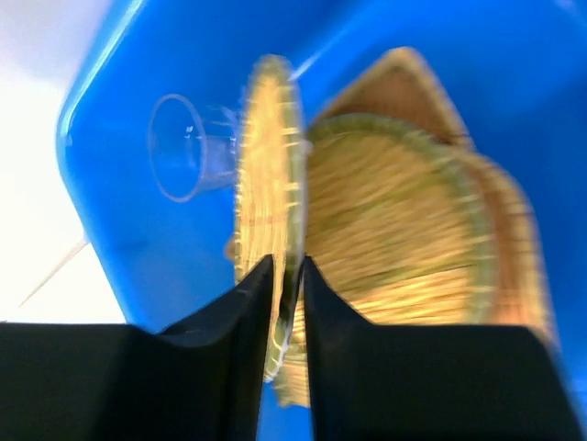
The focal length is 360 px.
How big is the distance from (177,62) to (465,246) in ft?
0.75

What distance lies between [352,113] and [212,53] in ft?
0.38

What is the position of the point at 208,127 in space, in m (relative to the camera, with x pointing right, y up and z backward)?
(-0.082, 0.080, -0.317)

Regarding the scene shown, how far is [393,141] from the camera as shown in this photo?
0.21m

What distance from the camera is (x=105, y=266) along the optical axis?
265 millimetres

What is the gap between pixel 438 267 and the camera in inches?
7.55

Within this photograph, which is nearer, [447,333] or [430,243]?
[447,333]

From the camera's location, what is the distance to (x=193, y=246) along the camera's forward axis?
1.003ft

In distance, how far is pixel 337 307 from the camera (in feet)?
0.30

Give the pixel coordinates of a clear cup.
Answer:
(183, 147)

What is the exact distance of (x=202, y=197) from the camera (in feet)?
1.09

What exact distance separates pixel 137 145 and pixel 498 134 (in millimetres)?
277

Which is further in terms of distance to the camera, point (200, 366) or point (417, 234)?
point (417, 234)

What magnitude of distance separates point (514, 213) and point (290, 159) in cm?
13.4

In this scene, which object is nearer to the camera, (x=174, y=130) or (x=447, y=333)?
(x=447, y=333)

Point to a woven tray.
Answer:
(267, 164)

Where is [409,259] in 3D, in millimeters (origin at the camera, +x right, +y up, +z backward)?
(61, -23, -203)

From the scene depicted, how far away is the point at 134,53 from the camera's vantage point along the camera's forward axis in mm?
237

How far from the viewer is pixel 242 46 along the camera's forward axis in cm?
27.3
